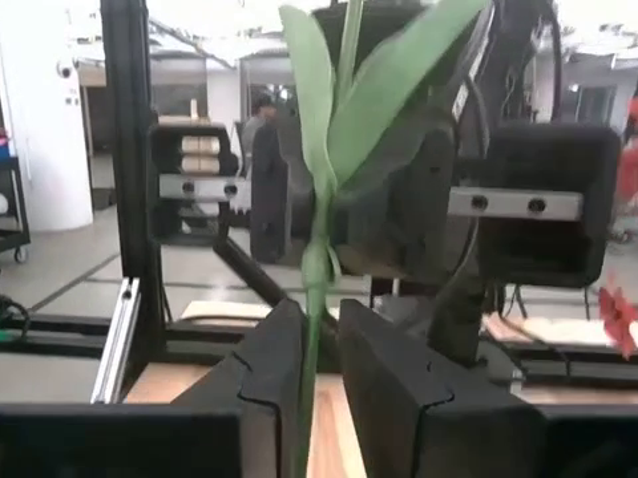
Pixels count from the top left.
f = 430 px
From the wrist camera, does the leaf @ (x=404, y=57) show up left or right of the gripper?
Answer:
Right!
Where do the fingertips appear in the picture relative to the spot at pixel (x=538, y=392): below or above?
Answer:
Above
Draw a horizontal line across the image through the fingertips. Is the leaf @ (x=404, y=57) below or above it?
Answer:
Above
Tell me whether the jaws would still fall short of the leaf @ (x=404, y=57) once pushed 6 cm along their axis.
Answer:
no
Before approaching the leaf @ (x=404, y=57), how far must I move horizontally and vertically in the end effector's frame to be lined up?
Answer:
Right 2.3 cm, up 6.1 cm
